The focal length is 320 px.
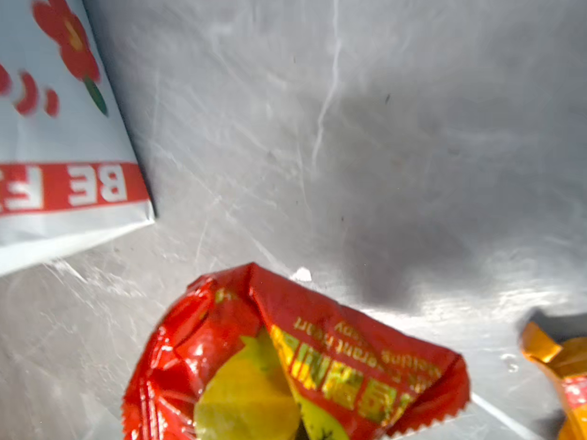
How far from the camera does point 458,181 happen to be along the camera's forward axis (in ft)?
0.402

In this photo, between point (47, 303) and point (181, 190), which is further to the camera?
point (47, 303)

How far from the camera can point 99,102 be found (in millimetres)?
176

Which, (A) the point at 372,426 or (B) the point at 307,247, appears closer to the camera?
(A) the point at 372,426

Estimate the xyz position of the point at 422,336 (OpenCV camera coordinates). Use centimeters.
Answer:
(6.1, 5.2, 14.2)

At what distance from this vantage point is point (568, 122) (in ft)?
0.338

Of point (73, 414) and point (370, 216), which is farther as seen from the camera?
point (73, 414)

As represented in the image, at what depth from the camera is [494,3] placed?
10.7cm

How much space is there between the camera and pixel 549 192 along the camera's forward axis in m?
0.109

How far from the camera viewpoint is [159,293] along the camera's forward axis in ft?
0.700

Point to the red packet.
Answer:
(280, 382)

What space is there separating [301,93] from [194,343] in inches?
4.18

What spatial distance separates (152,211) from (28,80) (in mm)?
76

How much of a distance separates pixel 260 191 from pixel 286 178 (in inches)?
0.64

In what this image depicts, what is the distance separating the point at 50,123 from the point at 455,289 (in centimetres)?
18.4

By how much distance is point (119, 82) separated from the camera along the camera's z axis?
19.0cm

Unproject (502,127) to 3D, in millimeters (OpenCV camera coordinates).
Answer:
(79, -32, 112)

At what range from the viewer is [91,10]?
188 millimetres
